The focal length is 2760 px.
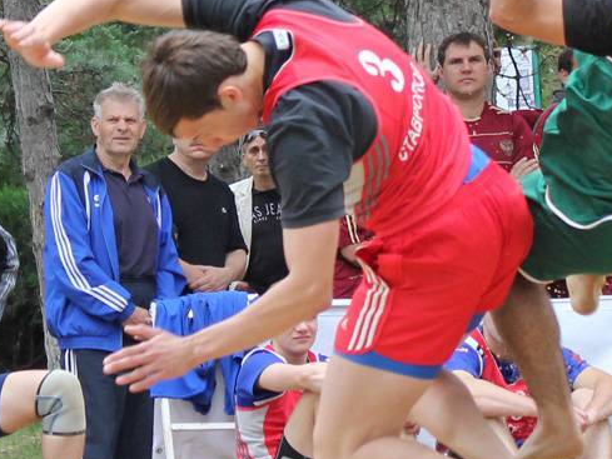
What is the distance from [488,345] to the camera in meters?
12.7

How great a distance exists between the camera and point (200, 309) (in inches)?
500

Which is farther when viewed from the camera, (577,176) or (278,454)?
(278,454)

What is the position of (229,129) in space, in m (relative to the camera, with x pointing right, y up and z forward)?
(-0.20, 0.27, 7.35)

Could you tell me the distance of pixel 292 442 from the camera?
1134cm

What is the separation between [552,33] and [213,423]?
577cm

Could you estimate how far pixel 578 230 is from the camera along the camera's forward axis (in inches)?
313

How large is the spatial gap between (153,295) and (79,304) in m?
0.65

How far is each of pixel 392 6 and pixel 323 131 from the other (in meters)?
20.9

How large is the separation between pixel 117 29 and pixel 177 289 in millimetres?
21801

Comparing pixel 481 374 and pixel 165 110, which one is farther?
pixel 481 374

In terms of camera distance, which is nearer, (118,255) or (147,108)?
(147,108)

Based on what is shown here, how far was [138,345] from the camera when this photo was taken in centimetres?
682

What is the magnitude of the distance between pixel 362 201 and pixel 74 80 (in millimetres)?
23779

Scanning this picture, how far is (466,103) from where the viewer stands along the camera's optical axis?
46.1 ft

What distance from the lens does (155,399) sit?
42.7ft

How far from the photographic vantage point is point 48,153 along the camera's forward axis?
2200cm

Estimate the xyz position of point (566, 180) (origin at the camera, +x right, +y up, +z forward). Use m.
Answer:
(0.75, 0.14, 8.00)

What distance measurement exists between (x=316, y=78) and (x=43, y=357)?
25.1 meters

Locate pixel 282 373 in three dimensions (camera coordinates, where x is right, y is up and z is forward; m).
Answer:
(-0.10, -0.61, 11.67)

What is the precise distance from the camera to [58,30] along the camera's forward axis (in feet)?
23.5
